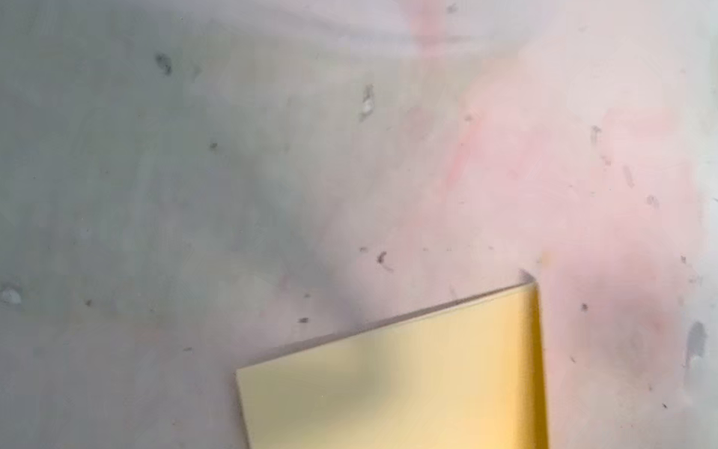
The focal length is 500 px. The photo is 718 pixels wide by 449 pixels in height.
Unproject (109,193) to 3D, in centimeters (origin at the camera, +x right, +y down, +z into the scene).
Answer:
(-4.5, -0.4, 10.4)

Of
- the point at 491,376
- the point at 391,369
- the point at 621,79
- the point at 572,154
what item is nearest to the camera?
the point at 391,369

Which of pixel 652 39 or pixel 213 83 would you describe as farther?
pixel 652 39

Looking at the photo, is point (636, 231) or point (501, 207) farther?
point (636, 231)

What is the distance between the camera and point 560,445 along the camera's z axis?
7.06 inches

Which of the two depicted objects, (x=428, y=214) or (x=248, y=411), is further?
(x=428, y=214)

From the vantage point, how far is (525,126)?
0.174 m

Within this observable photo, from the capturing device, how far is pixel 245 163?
11.9 cm

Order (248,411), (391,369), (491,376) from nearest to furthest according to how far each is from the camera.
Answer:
1. (248,411)
2. (391,369)
3. (491,376)

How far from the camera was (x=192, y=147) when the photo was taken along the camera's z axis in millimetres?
113

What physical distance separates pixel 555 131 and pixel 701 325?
16.7 cm

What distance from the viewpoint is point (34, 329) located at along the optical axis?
95mm

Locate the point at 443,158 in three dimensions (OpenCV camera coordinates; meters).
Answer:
(0.026, -0.017, 0.152)

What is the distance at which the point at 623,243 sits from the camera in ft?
0.688

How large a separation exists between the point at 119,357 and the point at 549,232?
141mm

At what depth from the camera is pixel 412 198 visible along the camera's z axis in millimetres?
144

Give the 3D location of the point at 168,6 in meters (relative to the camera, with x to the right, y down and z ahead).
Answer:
(-0.035, -0.037, 0.114)

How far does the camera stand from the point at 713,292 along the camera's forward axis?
0.884 feet

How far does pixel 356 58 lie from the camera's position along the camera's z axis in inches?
5.41

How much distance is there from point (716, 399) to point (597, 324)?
15.6cm

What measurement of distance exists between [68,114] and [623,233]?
19.9cm

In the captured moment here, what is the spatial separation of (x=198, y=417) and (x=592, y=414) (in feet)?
0.534
